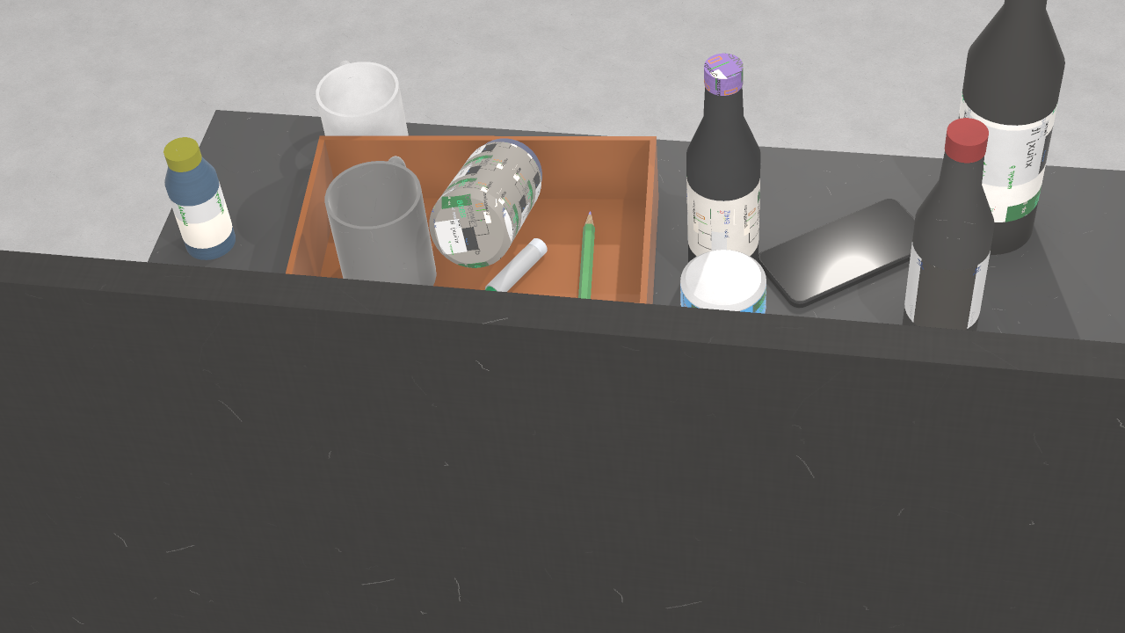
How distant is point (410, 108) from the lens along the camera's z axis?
9.133 feet

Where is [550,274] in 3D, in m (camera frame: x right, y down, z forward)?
(-0.010, -0.036, 1.490)

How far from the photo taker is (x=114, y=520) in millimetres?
949

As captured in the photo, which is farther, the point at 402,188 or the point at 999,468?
the point at 402,188

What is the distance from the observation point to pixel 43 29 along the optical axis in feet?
9.806

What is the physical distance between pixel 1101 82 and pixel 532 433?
6.972ft

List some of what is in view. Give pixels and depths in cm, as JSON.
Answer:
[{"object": "phone", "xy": [840, 253], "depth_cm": 147.5}]

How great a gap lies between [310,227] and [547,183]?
8.57 inches

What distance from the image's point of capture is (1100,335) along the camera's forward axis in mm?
1406

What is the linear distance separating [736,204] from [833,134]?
4.385ft

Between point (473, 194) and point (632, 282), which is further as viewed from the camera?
point (632, 282)

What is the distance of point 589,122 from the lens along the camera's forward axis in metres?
2.731

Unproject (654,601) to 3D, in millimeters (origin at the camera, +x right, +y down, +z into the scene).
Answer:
(49, 153, 915)

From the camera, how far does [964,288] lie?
1.327 metres

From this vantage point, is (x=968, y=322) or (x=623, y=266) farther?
(x=623, y=266)

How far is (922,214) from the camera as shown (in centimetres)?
130.4

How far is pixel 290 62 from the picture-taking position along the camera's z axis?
288.2cm

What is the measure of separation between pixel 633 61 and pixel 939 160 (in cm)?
131.8
